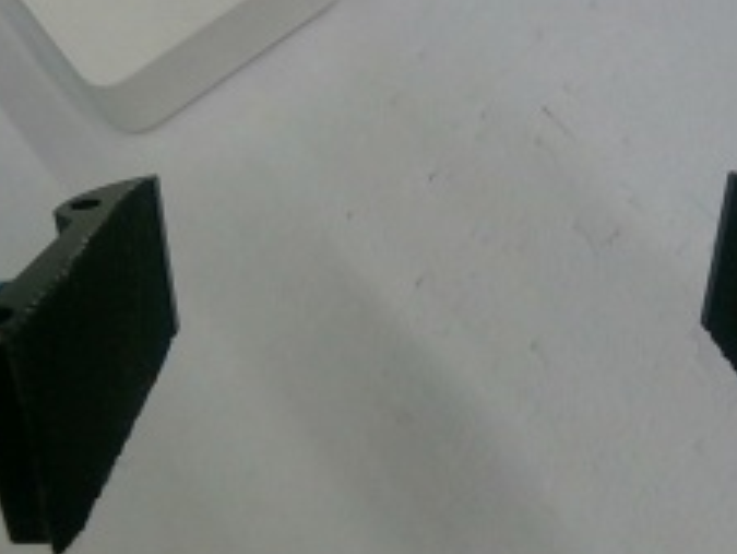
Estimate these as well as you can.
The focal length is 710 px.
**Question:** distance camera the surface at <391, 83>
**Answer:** 22.2 cm

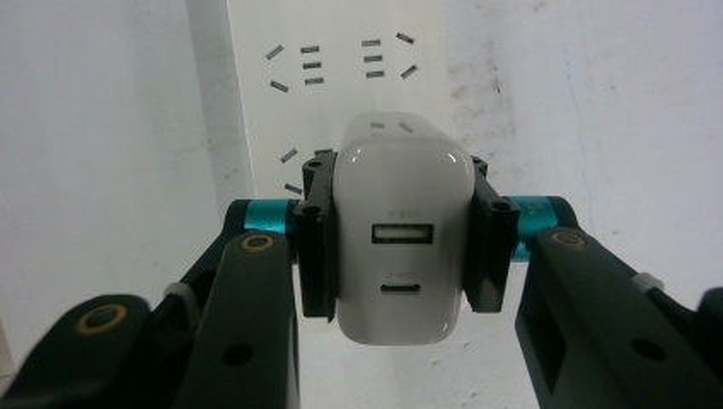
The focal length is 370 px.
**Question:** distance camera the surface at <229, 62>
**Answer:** 17.7 cm

